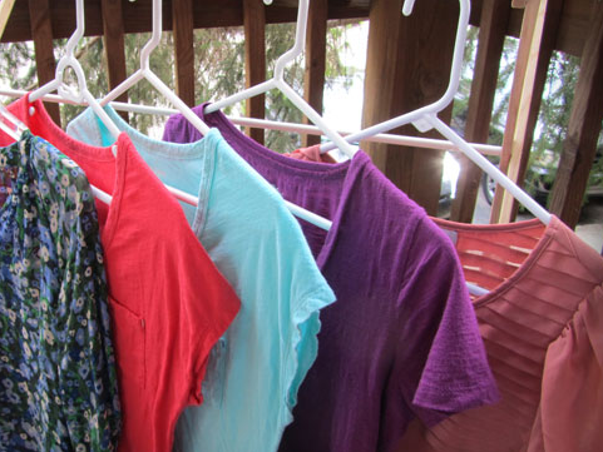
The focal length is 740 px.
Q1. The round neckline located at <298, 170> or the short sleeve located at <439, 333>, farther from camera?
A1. the round neckline

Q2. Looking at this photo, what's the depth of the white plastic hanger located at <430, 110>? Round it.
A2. 0.71 m

